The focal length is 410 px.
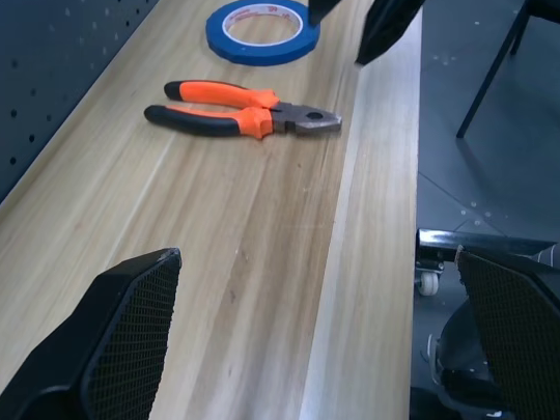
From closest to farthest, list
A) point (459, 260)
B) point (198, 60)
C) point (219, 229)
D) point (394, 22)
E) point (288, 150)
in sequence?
1. point (459, 260)
2. point (394, 22)
3. point (219, 229)
4. point (288, 150)
5. point (198, 60)

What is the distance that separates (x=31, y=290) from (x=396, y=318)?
0.22 m

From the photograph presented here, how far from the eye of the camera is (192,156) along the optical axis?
308 mm

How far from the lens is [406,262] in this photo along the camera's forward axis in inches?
9.79

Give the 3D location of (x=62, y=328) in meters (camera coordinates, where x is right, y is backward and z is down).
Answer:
(-0.035, -0.066, 0.019)

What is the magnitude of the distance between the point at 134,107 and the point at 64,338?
1.021 ft

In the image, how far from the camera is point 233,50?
0.37 m

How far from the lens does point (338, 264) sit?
24.9 centimetres

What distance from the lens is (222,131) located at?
0.31 m

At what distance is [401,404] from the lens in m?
0.20

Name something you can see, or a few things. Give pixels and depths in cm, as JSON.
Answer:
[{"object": "pliers", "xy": [255, 121], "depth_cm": 30.7}]

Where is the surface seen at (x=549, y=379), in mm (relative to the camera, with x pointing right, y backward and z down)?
(46, -67, 29)

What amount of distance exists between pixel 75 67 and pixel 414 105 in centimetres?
27.7

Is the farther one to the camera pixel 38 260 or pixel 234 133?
pixel 234 133

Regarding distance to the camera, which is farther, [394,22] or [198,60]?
[198,60]

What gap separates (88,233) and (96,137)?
0.09m

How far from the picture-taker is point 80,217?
27.8 centimetres

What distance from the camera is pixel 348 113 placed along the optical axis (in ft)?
1.09
